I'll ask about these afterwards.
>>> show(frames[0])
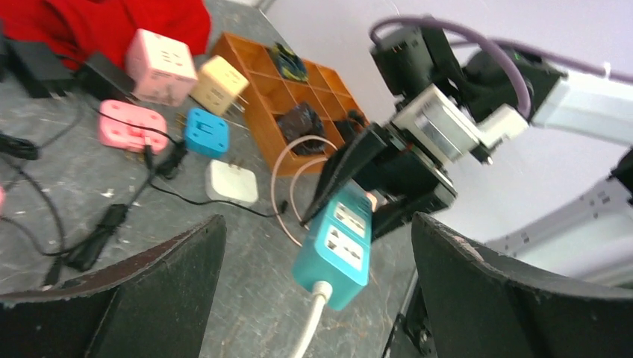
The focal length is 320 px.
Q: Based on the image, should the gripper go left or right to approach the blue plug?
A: left
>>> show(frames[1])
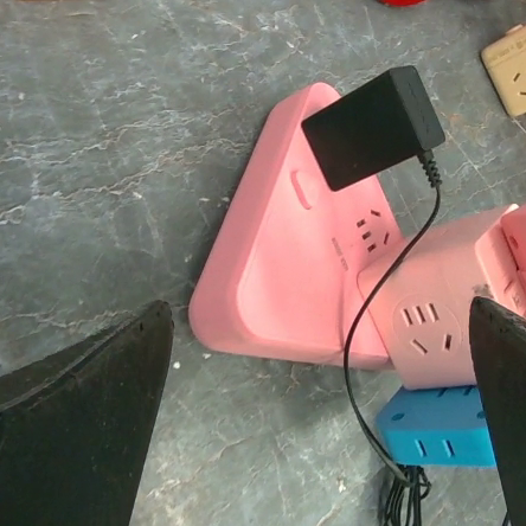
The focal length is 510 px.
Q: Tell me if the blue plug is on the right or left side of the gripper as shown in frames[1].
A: right
